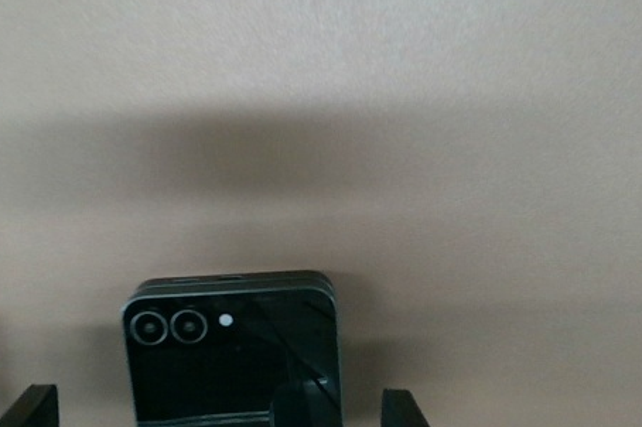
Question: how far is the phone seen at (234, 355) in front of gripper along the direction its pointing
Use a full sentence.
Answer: Along the gripper's pointing direction, the phone seen at (234, 355) lies ahead of the fingertips by 1.6 centimeters.

